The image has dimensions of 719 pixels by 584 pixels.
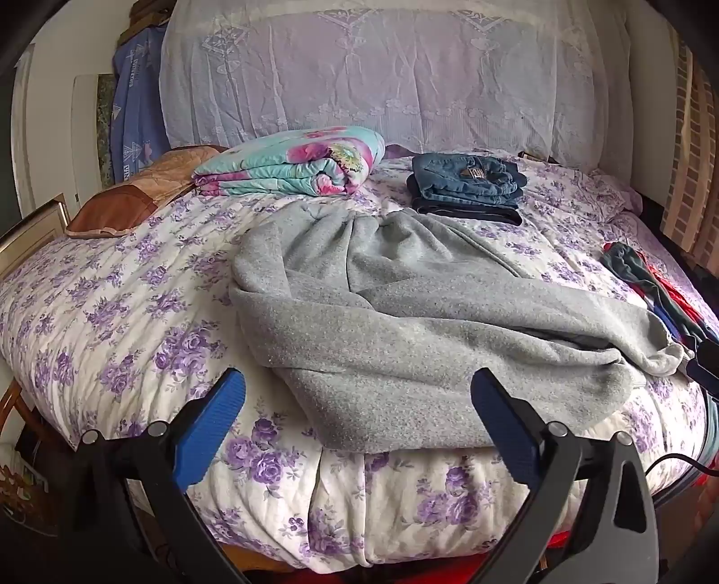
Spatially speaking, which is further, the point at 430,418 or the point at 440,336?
the point at 440,336

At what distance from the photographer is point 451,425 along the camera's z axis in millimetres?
148

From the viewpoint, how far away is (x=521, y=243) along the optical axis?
1.403 ft

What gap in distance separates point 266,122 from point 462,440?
1.058 meters

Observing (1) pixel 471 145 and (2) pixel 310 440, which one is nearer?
(2) pixel 310 440

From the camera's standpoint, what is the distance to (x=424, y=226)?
37.7cm

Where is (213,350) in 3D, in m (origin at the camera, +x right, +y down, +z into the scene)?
(-0.123, 0.047, 0.211)

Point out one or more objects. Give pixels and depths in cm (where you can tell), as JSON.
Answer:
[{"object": "floral blanket", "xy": [292, 162], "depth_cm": 54.3}, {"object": "lace-draped headboard", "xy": [382, 80]}]

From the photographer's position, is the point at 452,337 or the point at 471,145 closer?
the point at 452,337

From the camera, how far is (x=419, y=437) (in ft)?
0.468

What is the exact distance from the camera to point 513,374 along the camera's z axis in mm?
181

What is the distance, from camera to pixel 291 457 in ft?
0.507

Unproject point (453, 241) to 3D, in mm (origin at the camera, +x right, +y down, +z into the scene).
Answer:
(135, -75, 369)

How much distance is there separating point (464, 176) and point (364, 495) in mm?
579

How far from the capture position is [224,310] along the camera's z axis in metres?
0.256

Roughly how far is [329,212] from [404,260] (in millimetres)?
159

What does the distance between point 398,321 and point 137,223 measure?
60.3cm

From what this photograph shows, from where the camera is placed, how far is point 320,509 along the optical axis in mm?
137
